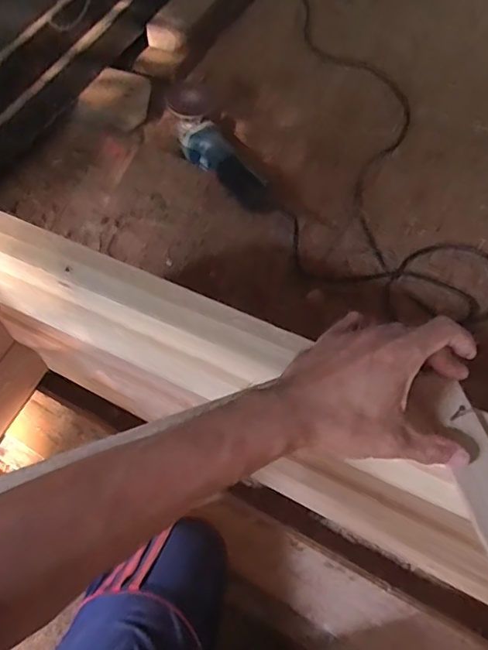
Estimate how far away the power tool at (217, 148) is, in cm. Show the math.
Opposite edges: (172, 87), (258, 212)
Actual size across the view ≈ 28.5 cm
Size in the image = √((258 - 172)² + (212 - 87)²) = 152 px
Focal length ≈ 520 px
Distance = focal length · actual size / size in the image = 520 · 28.5 / 152 = 97.5 cm
